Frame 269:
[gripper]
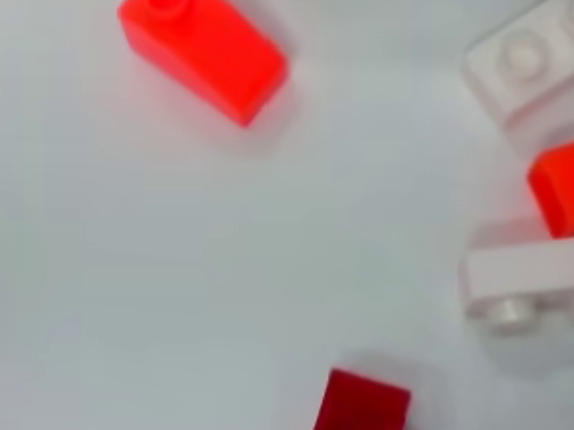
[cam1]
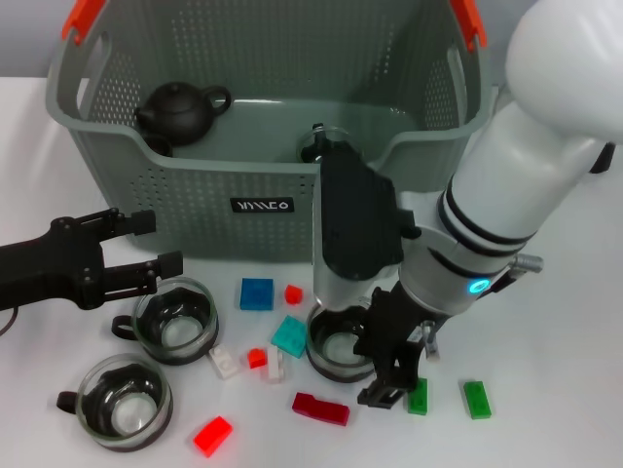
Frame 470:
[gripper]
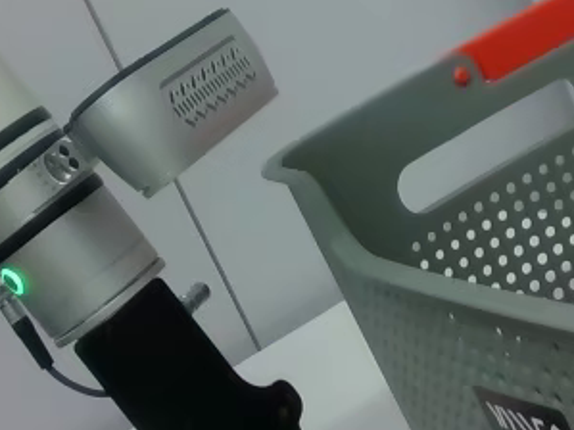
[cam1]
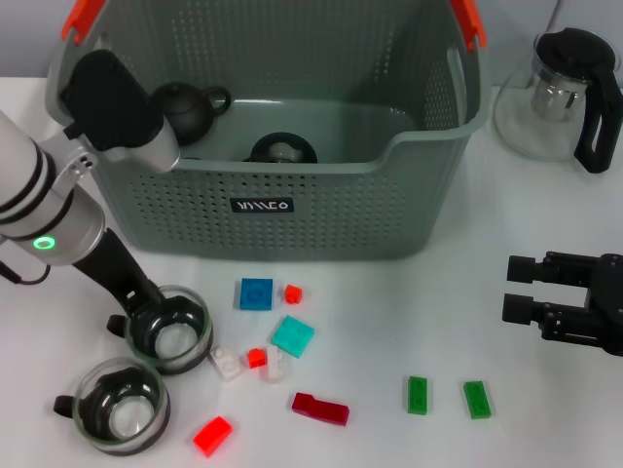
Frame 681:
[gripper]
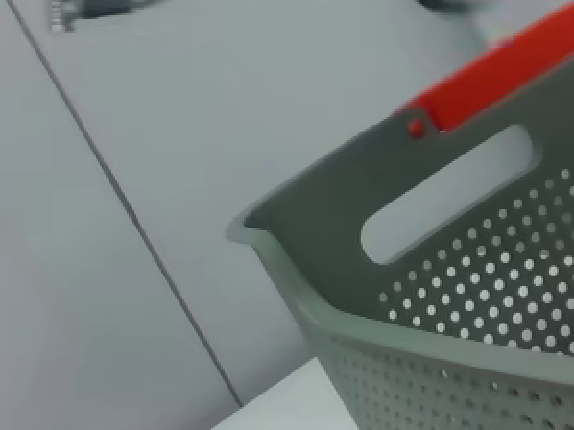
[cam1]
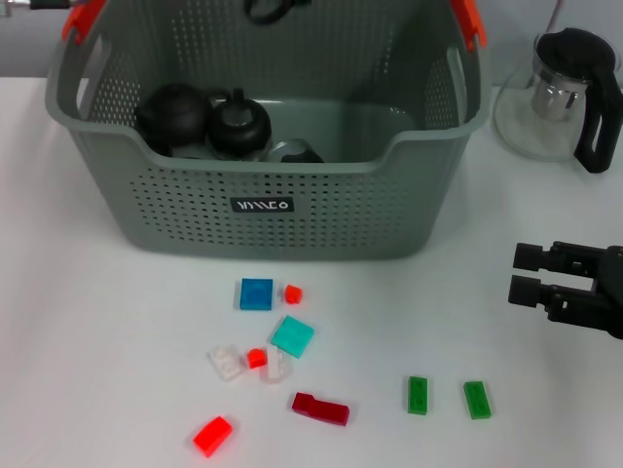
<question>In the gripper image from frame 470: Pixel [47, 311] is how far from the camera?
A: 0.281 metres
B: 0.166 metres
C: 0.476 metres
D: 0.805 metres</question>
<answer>C</answer>
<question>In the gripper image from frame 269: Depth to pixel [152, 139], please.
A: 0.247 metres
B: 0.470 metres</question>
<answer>A</answer>
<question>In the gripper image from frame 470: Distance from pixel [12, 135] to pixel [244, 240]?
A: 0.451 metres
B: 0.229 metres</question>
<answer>A</answer>
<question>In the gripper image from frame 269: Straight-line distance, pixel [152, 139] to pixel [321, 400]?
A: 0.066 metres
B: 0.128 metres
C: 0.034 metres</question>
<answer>A</answer>
